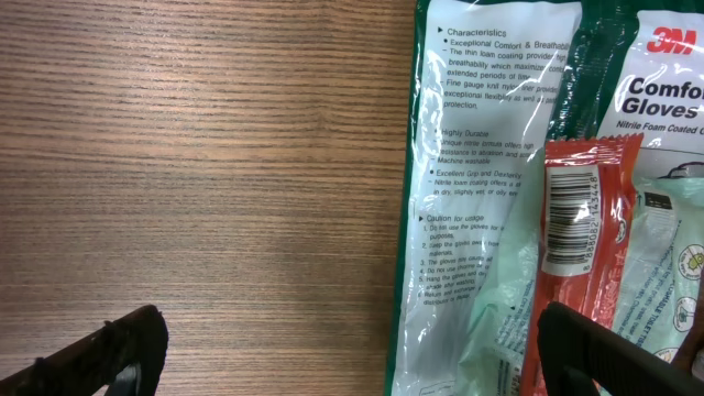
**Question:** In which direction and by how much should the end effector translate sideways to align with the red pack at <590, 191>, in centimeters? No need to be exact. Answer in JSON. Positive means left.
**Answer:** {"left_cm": -7}

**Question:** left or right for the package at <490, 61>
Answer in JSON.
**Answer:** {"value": "right"}

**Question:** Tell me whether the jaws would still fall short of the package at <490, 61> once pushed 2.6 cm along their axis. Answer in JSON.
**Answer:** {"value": true}

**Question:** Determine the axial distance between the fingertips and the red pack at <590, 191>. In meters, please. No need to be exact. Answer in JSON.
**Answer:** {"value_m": 0.02}

